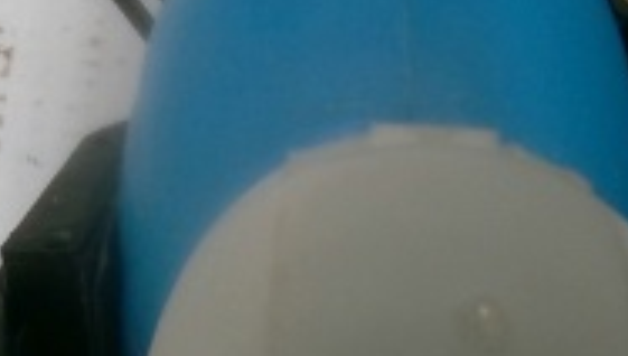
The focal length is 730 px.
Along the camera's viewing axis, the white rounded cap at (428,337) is 0.06 m out.
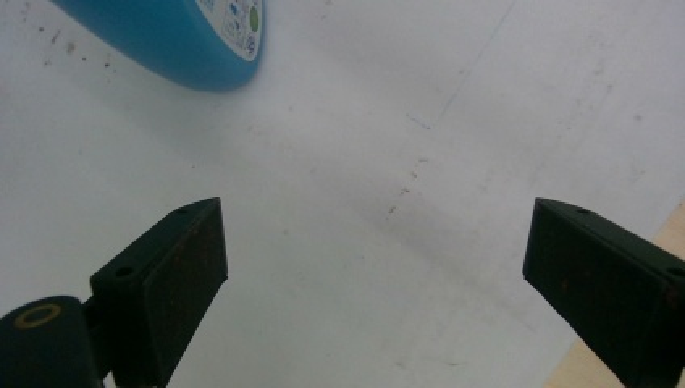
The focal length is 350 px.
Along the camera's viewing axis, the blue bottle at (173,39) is 0.12 m out.
